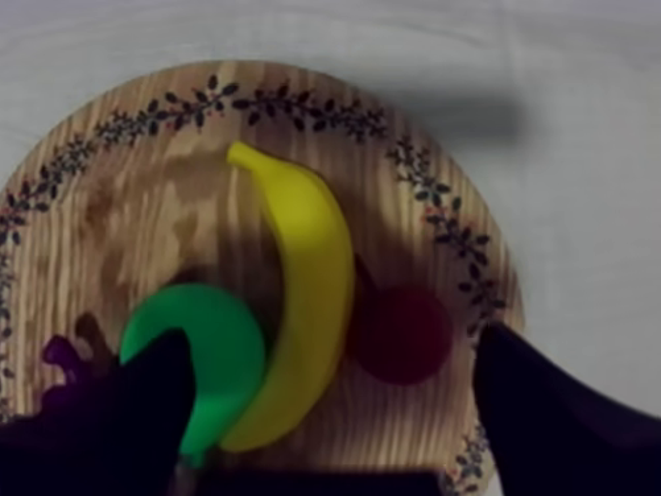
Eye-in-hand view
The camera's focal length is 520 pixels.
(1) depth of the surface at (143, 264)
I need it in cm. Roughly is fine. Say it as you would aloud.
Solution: Twenty-five centimetres
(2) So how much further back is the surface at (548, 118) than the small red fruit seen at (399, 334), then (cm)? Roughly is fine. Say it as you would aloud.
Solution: Four centimetres
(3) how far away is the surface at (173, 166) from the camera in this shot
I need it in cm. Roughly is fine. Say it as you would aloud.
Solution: Twenty-five centimetres
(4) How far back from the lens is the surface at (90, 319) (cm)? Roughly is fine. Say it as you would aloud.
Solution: Twenty-five centimetres
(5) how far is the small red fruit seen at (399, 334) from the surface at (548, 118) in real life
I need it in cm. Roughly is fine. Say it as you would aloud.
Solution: Fifteen centimetres
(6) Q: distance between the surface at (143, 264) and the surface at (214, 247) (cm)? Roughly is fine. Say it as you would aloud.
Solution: Four centimetres
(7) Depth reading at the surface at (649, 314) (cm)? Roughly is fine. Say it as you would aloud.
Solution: Twenty-seven centimetres
